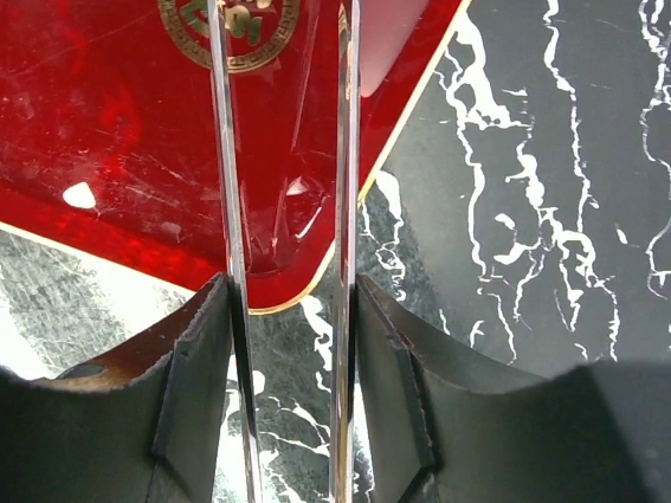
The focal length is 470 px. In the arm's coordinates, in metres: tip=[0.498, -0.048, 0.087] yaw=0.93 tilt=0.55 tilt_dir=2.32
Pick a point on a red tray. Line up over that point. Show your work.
Red tray: pixel (68, 118)
Going straight down, the gripper lands at: (277, 214)
Error right in the image ≈ -0.087 m
Error up in the image ≈ 0.046 m
Image right, in the arm's axes = (cos(yaw), sin(yaw)) = (cos(0.93), sin(0.93)) = (0.598, 0.802)
Image up, in the arm's axes = (-sin(yaw), cos(yaw)) = (-0.802, 0.598)
Move = error right × image right + error up × image up = -0.087 × (0.598, 0.802) + 0.046 × (-0.802, 0.598) = (-0.089, -0.042) m
Target = tip + move = (0.498, -0.048) + (-0.089, -0.042) = (0.409, -0.090) m
Length of the move = √((-0.089)² + (-0.042)²) = 0.098 m
Lined up before moving (within 0.02 m)? 0.098 ≥ 0.02, so no
